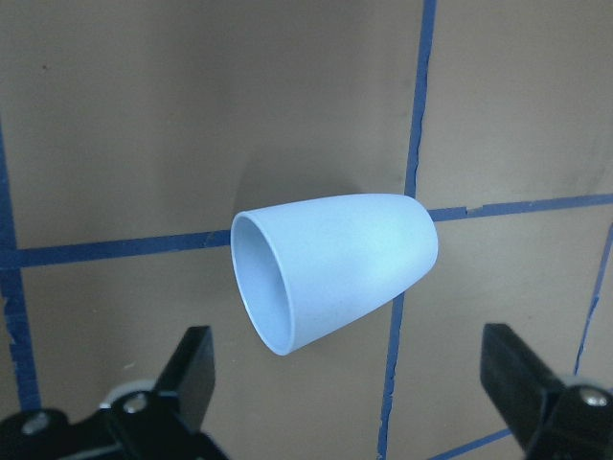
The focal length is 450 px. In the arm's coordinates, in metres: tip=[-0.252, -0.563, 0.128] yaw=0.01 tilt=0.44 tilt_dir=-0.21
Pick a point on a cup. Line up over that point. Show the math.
Cup: pixel (318, 263)
Spot straight below the gripper: (292, 282)
Gap right in the image ≈ 0.015 m
Gap up in the image ≈ 0.005 m
Image right, in the arm's axes = (cos(yaw), sin(yaw)) = (cos(0.01), sin(0.01)) = (1.000, 0.010)
Image up, in the arm's axes = (-sin(yaw), cos(yaw)) = (-0.010, 1.000)
Move = gap right × image right + gap up × image up = 0.015 × (1.000, 0.010) + 0.005 × (-0.010, 1.000) = (0.015, 0.005) m
Goal = tip + move = (-0.252, -0.563) + (0.015, 0.005) = (-0.237, -0.558) m
Length of the move = √(0.015² + 0.005²) = 0.016 m
Already lined up (within 0.02 m)? 0.016 < 0.02, so yes
